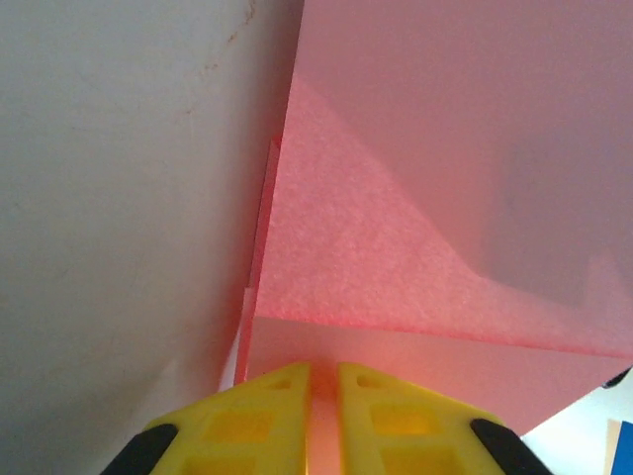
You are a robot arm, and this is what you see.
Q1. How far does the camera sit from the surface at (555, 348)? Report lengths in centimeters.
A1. Around 10.6 centimeters.

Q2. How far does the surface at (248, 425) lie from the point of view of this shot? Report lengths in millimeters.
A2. It's about 71 millimeters away.

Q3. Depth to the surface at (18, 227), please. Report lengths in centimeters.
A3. The camera is 6.5 centimeters from the surface at (18, 227).

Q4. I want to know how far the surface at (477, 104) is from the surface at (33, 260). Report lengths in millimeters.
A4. They're about 100 millimeters apart.

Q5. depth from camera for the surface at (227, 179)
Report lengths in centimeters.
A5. I'd estimate 9.8 centimeters.

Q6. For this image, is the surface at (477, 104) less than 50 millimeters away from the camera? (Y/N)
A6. N

